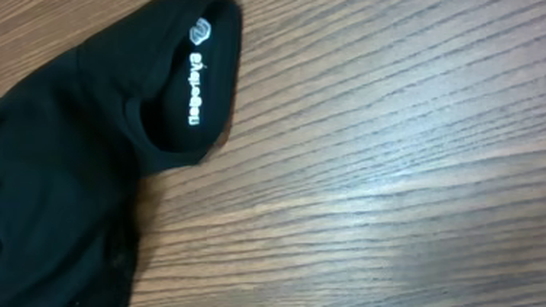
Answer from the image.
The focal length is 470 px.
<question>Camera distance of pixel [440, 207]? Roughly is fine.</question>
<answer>About 29 cm from the camera.</answer>
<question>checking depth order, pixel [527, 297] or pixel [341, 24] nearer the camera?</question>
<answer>Pixel [527, 297], I think.</answer>
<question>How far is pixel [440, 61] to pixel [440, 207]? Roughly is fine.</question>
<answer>approx 9 cm</answer>
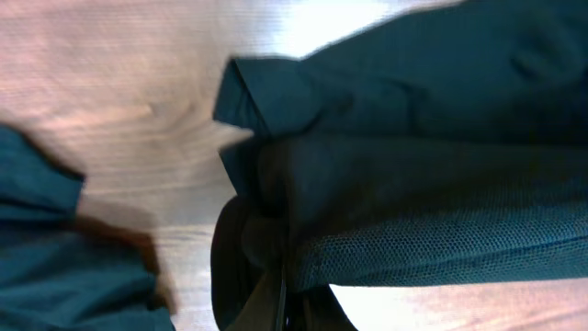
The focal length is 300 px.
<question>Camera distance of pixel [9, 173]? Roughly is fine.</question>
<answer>About 25 cm from the camera.</answer>
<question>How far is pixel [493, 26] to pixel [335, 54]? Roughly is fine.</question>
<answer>approx 16 cm</answer>
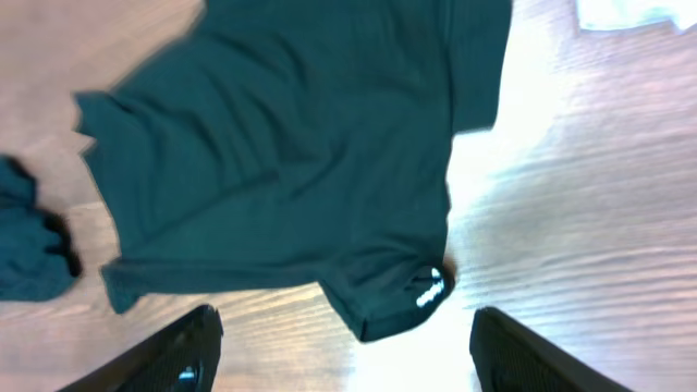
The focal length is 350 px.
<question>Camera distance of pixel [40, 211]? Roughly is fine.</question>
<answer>About 56 cm from the camera.</answer>
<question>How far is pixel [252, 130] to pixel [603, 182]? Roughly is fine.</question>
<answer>approx 38 cm</answer>
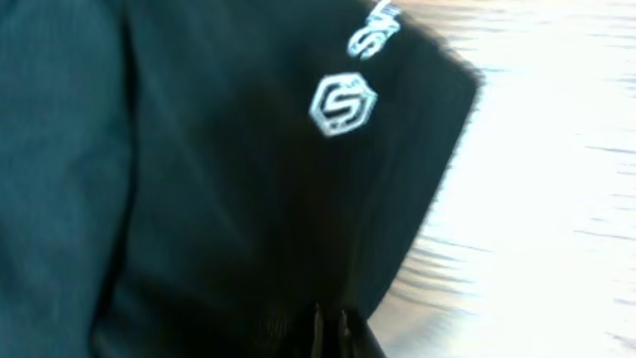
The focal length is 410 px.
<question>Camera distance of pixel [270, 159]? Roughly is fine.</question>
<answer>About 16 cm from the camera.</answer>
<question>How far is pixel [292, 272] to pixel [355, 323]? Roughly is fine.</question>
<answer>approx 8 cm</answer>
